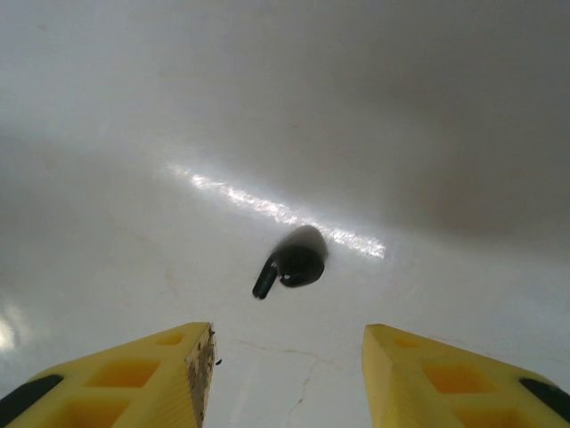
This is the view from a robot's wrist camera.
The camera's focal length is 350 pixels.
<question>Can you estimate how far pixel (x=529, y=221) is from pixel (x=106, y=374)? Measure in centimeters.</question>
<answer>About 11.4 centimeters.</answer>
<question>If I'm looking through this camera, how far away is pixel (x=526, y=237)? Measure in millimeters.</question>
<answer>About 102 millimeters.</answer>
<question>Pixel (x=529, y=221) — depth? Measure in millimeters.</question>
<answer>About 100 millimeters.</answer>
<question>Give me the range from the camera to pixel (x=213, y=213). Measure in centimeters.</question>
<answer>About 12.9 centimeters.</answer>
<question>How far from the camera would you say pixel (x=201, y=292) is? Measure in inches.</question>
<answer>About 5.9 inches.</answer>
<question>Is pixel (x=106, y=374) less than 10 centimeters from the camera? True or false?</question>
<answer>True.</answer>
